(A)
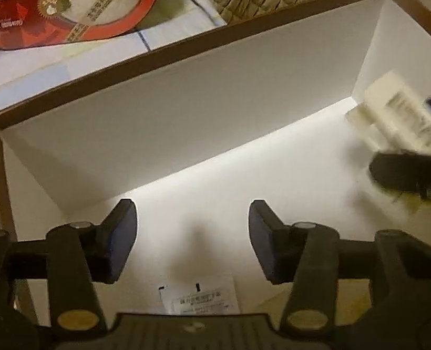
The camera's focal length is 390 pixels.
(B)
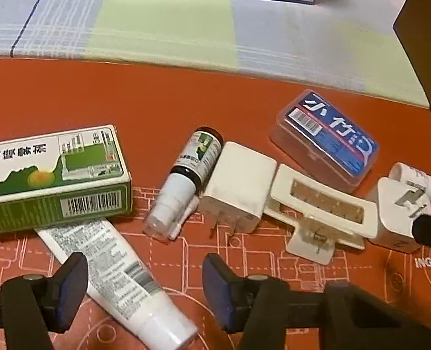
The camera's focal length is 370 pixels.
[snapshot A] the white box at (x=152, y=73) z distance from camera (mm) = 180
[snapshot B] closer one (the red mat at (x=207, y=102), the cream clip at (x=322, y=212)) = cream clip
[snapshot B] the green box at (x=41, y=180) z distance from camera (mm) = 202
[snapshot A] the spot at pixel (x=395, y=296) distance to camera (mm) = 67
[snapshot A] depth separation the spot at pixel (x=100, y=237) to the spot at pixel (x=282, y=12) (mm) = 80
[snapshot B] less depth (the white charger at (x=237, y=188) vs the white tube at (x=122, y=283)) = white tube
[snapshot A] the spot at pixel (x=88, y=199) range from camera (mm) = 250
